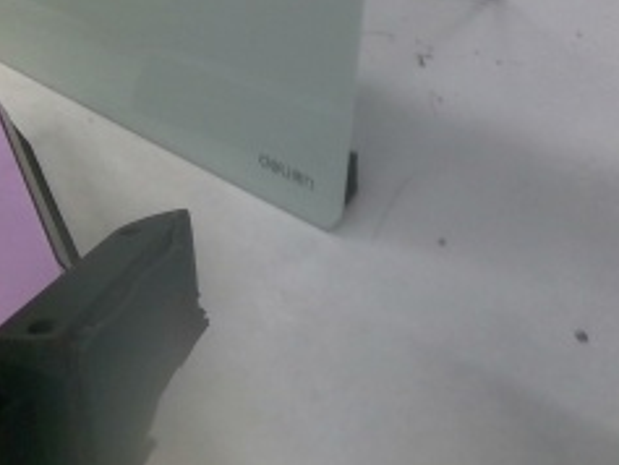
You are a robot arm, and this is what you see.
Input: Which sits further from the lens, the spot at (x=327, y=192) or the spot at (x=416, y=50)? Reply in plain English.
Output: In terms of distance to the camera, between the spot at (x=416, y=50) and the spot at (x=327, y=192) the larger belongs to the spot at (x=416, y=50).
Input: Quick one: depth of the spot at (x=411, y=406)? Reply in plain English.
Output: Along the camera's viewing axis, the spot at (x=411, y=406) is 14.2 centimetres out.
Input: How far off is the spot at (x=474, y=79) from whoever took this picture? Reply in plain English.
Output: In this image, the depth of the spot at (x=474, y=79) is roughly 20.7 centimetres.
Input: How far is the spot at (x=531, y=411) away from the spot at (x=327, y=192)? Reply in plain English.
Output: From the spot at (x=531, y=411) to the spot at (x=327, y=192) it is 8.2 centimetres.
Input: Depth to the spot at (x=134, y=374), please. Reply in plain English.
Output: From where the picture was taken, the spot at (x=134, y=374) is about 8.0 centimetres away.
